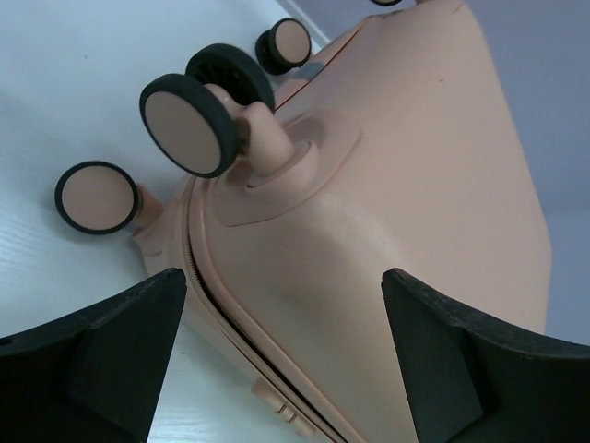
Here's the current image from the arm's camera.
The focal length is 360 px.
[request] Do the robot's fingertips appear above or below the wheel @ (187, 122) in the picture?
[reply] Below
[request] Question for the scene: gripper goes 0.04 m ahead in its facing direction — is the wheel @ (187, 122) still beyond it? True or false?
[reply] True
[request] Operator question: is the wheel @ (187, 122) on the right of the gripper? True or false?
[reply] False
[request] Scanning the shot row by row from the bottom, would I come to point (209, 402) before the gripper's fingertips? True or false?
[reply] True
